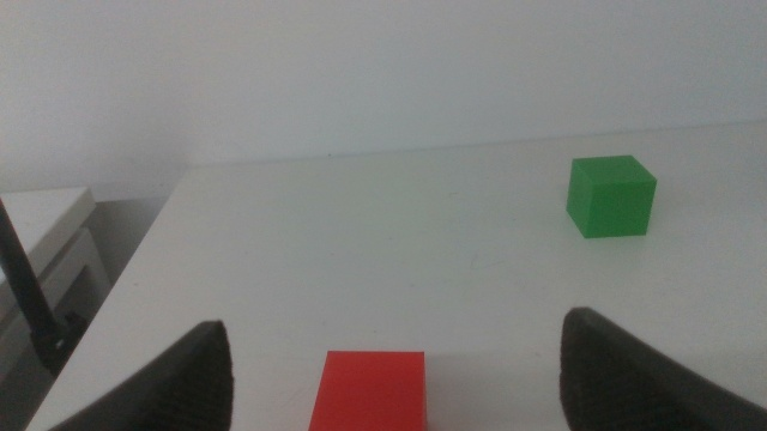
Operator: More than 89 millimetres wide: is that true of the green cube?
Robot: no
Operator: The green cube — depth, in mm? A rough figure will do. Number only.
Robot: 434
